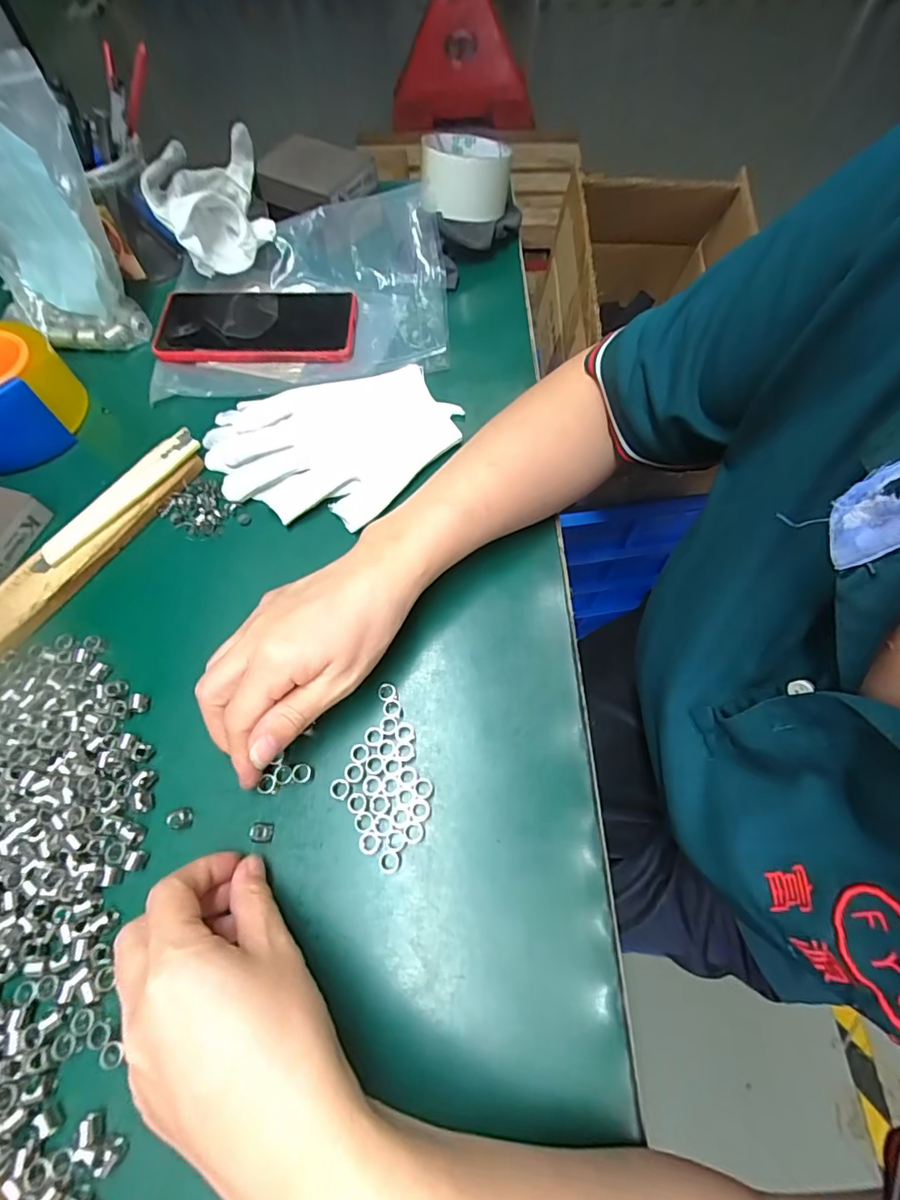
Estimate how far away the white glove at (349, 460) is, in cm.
37.3
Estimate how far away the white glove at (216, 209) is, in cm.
45.9
